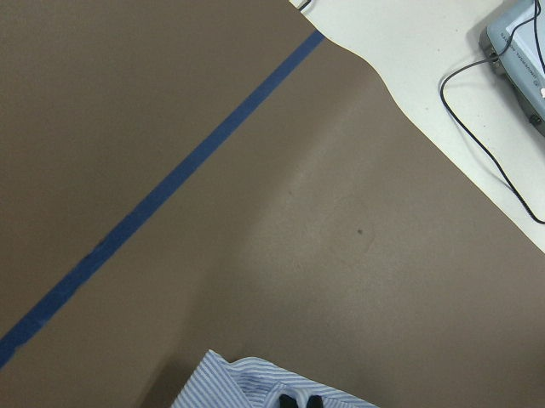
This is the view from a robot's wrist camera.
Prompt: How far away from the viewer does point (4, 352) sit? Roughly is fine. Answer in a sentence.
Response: From the lens, point (4, 352) is about 19 cm away.

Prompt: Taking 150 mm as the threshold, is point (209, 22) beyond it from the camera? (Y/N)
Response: Y.

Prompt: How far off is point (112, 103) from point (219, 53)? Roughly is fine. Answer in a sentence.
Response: The direct distance between point (219, 53) and point (112, 103) works out to 9 cm.

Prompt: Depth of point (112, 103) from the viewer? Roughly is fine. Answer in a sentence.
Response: Point (112, 103) appears at a camera distance of 25 cm.

